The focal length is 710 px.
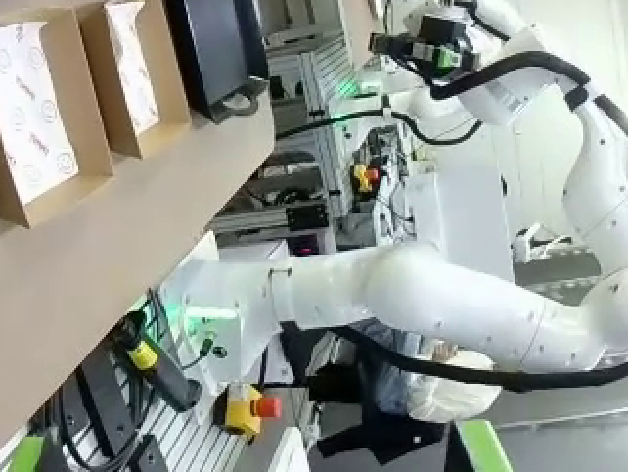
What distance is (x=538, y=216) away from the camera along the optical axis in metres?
4.305

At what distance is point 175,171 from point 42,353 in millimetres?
307

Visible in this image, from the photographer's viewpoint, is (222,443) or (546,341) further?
(222,443)

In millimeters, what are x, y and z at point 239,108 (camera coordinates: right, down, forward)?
(-96, -167, 915)

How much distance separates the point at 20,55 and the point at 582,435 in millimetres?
4289

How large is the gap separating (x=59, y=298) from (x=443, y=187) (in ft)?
8.127

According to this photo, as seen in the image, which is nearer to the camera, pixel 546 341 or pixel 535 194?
pixel 546 341

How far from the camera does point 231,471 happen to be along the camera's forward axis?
1165 mm

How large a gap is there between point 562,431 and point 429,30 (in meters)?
3.783

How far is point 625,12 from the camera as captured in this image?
416.5 centimetres

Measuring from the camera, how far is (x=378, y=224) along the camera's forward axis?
2.759 metres

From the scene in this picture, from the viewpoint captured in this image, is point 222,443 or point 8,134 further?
point 222,443

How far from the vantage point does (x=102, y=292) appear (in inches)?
22.77

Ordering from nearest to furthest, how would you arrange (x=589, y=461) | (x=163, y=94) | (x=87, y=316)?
(x=87, y=316) → (x=163, y=94) → (x=589, y=461)

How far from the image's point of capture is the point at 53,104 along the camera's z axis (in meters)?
0.523

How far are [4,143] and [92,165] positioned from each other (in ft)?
0.313

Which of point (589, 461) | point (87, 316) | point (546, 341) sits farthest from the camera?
point (589, 461)

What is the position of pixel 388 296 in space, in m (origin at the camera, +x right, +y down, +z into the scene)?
(0.103, 0.084, 0.975)

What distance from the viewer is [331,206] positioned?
263.0cm

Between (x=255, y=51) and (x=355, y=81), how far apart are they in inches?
68.99

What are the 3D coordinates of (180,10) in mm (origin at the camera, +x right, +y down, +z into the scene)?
(-147, -253, 757)

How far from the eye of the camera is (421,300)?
37.70 inches

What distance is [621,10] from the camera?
4208mm
